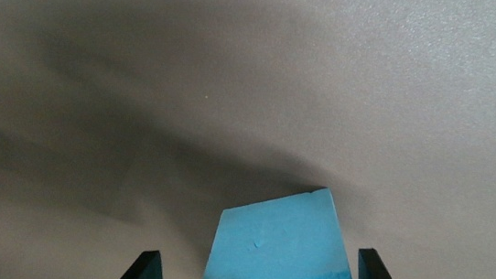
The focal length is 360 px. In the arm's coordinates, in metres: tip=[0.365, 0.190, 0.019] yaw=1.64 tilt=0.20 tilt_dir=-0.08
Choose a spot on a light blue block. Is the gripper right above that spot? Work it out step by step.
Light blue block: pixel (280, 268)
Where the gripper would land: (260, 256)
Error right in the image ≈ 0.009 m
Error up in the image ≈ 0.019 m (as if seen from straight overhead; perspective puts the point's pixel below the landing spot)
Image right, in the arm's axes = (cos(yaw), sin(yaw)) = (cos(1.64), sin(1.64)) = (-0.069, 0.998)
Image up, in the arm's axes = (-sin(yaw), cos(yaw)) = (-0.998, -0.069)
Move = error right × image right + error up × image up = 0.009 × (-0.069, 0.998) + 0.019 × (-0.998, -0.069) = (-0.020, 0.008) m
Goal = tip + move = (0.365, 0.190) + (-0.020, 0.008) = (0.345, 0.198) m
Length of the move = √((-0.020)² + 0.008²) = 0.022 m
Lined up (within 0.02 m)? 0.022 ≥ 0.02, so no
